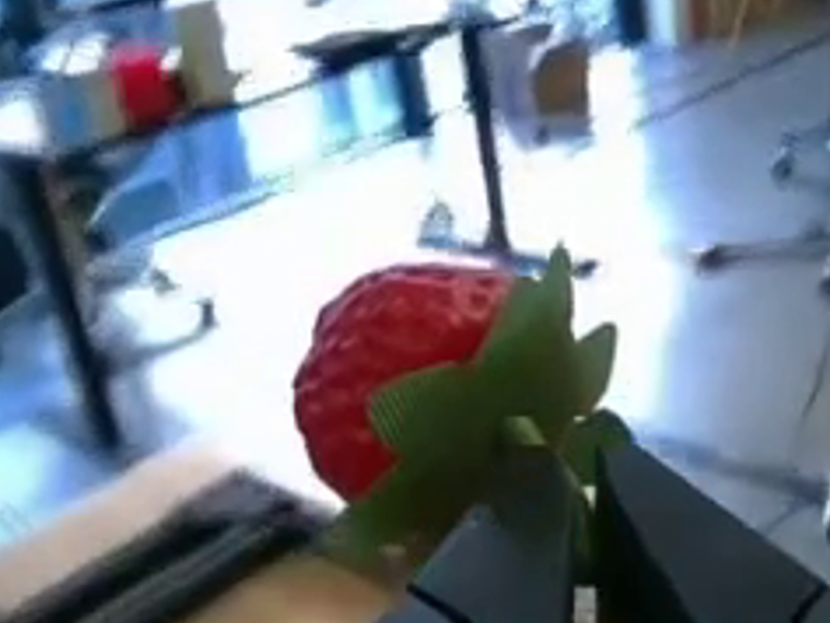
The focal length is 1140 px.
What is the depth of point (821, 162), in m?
3.646
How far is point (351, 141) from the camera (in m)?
4.398
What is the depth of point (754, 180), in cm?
379.3
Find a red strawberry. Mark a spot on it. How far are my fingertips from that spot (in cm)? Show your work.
Where the fingertips would meet: pixel (598, 486), depth ≈ 10.9 cm
Red strawberry: pixel (404, 323), depth ≈ 12.6 cm
Forward = object depth − fingertip depth = 12.6 − 10.9 = 1.7 cm
Right of the fingertips ≈ -2.0 cm
Down from the fingertips ≈ -1.5 cm
Straight-line distance = √(forward² + right² + down²) = √(1.7² + (-2.0)² + (-1.5)²) = 3.0 cm
